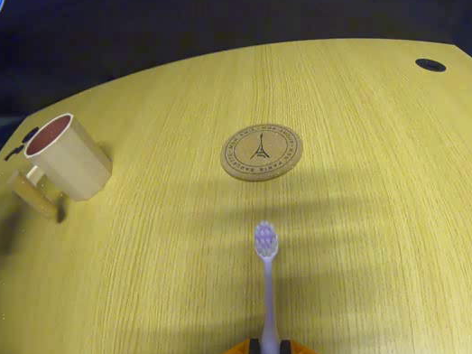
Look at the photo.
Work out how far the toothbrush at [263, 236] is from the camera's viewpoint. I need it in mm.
214 mm.
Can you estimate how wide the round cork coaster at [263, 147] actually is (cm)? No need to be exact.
9 cm.
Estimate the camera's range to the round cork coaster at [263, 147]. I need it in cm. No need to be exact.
31 cm.
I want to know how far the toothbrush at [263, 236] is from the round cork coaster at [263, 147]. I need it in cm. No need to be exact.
14 cm.
